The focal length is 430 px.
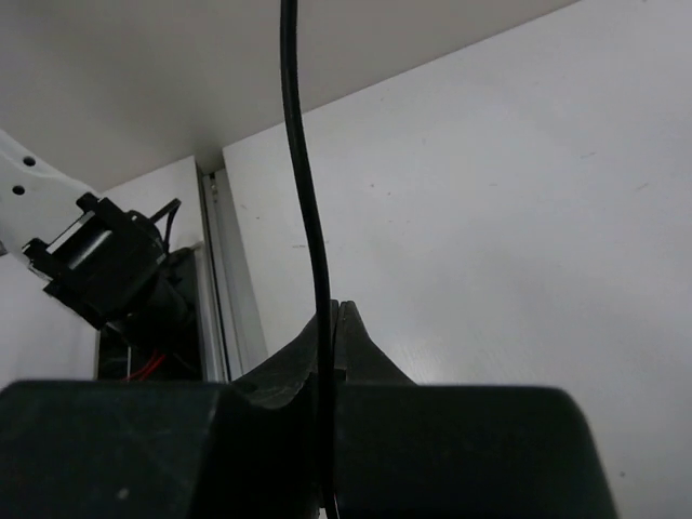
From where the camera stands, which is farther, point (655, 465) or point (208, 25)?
point (208, 25)

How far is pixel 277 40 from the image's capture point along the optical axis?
54.6 cm

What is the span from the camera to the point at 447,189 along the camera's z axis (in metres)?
0.451

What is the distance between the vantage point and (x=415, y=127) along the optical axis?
537 millimetres

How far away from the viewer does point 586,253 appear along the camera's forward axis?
36.1cm

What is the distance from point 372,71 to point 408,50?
6.0 cm

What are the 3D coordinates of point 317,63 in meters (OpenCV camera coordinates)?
(-0.053, -0.267, 0.584)

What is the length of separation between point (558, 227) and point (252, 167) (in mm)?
383

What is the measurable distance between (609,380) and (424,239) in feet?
0.636

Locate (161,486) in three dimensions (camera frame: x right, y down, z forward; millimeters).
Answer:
(-13, 16, 29)

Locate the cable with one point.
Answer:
(304, 173)

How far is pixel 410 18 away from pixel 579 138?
0.294m

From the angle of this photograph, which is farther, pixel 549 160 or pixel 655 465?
pixel 549 160

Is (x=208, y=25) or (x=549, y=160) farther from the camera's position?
(x=208, y=25)

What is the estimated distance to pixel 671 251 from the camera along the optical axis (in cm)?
34.2

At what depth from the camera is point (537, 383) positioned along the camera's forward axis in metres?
0.303

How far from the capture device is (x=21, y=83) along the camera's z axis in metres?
0.486

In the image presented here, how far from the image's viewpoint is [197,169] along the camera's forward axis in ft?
1.968
